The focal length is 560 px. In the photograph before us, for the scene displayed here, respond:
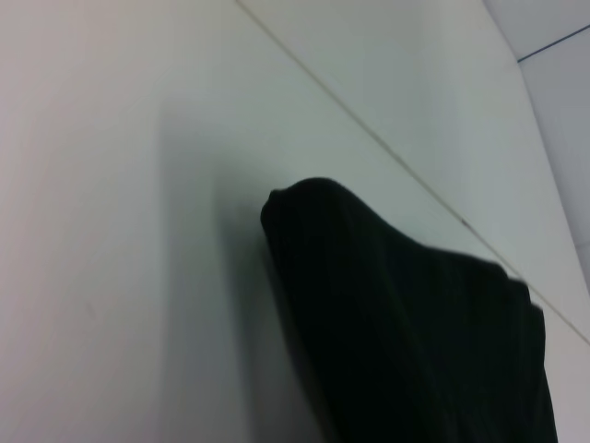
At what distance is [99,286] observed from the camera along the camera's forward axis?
15.7 cm

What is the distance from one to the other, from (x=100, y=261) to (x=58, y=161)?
0.03m

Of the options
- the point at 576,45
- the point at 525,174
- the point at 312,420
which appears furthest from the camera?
the point at 576,45

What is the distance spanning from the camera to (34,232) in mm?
147

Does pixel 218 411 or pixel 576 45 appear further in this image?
pixel 576 45

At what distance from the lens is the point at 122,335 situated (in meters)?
0.16

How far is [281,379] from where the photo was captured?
0.20 m

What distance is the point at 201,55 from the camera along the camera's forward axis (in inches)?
9.23

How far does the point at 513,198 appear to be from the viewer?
594mm

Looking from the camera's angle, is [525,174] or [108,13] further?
[525,174]

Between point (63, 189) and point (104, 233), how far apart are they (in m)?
0.02

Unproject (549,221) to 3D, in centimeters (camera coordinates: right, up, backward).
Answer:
(32.5, 0.3, -70.6)

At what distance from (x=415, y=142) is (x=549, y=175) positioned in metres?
0.50

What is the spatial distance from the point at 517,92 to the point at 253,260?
0.76m

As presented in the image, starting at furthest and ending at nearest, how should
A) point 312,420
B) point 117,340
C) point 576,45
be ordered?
point 576,45 > point 312,420 > point 117,340

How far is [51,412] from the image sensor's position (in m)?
0.14

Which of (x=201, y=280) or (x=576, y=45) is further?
(x=576, y=45)

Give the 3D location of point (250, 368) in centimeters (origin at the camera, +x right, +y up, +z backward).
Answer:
(-1.3, -4.9, -19.2)

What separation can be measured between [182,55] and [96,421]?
0.468 feet

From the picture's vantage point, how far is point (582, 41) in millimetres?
892

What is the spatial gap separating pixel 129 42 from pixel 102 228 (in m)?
0.08

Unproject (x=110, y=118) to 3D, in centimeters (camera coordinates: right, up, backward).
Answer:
(-5.7, 3.4, -18.2)

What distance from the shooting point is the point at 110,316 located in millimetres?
156
